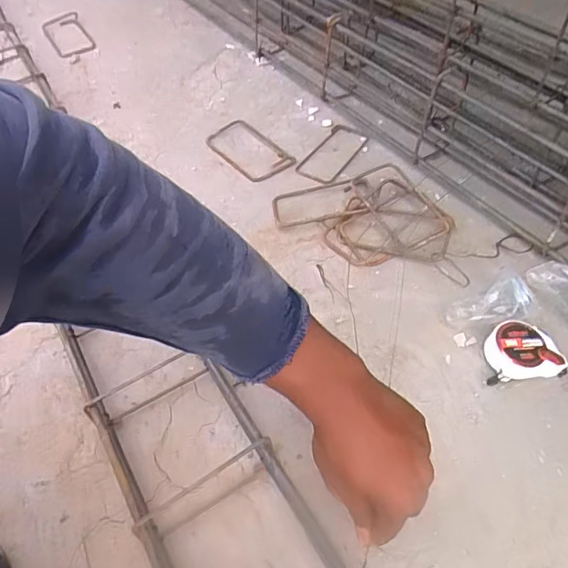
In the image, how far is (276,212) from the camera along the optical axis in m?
0.757

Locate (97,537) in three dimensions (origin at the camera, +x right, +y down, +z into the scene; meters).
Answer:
(-0.186, 0.253, 0.493)

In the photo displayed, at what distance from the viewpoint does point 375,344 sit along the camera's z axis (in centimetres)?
61.6

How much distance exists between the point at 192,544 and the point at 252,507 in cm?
6.6

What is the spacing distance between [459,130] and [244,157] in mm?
355

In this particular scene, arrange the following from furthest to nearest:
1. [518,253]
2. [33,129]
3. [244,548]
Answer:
[518,253], [244,548], [33,129]

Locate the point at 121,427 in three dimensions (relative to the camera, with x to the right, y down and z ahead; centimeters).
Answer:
(-18.2, 16.2, 55.5)

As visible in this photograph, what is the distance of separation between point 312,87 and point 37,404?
0.724 metres

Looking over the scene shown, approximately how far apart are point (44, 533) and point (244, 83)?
842 millimetres

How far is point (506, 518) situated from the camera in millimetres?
485

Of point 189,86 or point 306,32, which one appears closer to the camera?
point 189,86

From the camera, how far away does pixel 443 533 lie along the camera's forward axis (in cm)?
47.8

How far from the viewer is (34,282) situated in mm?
276

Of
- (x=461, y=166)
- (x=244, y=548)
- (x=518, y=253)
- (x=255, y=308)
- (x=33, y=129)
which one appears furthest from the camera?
(x=461, y=166)

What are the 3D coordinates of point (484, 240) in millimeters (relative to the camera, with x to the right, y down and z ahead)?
(284, -61, 699)

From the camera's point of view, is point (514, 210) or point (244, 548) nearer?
point (244, 548)

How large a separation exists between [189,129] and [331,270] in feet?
1.371

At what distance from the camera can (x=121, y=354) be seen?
61.9 cm

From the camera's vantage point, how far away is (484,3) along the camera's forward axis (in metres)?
0.670

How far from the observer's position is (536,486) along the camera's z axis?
0.502m

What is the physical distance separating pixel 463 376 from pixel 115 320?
41.6 cm

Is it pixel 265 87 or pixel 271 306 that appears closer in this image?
pixel 271 306

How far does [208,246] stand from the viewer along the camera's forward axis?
29.7 cm
